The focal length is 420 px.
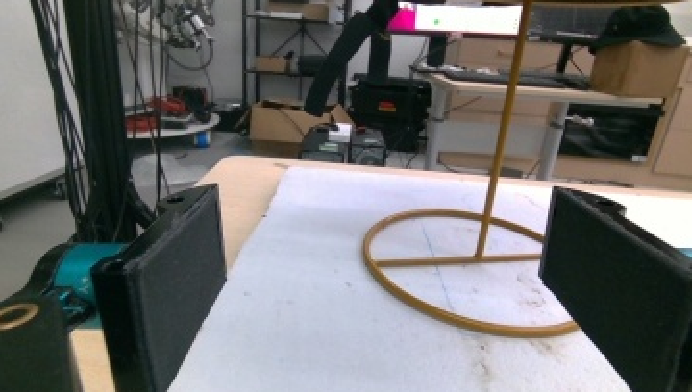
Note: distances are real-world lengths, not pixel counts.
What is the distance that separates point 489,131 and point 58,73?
1.727 metres

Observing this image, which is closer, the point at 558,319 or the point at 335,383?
the point at 335,383

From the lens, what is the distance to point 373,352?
20.8 centimetres

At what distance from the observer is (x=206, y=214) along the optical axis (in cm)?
9.2

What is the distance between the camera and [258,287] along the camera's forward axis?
9.95 inches

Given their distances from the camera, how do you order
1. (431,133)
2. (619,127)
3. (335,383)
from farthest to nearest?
(619,127), (431,133), (335,383)

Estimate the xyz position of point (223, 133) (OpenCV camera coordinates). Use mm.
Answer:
(-898, -461, 3054)

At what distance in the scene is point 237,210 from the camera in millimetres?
388

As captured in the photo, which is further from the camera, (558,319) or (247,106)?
(247,106)

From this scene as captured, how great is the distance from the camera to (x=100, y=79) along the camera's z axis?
1.036 m

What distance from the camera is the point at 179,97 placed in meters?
2.916

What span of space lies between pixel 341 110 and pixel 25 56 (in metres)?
1.680

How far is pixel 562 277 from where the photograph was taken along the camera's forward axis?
0.317 feet

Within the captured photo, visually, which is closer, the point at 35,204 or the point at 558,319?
the point at 558,319

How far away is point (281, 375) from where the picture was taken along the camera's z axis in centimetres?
19.0

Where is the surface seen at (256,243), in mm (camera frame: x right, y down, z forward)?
(-65, 34, 303)

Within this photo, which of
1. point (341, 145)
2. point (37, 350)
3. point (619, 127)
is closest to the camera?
point (37, 350)

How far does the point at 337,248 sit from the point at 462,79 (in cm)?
136.5

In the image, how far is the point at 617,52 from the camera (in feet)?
4.772

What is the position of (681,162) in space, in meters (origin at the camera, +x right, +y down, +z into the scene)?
(2.064, -0.208, 2.561)

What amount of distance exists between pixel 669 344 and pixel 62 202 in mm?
2156

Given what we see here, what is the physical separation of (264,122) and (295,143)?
0.231m

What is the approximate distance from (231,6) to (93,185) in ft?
7.994
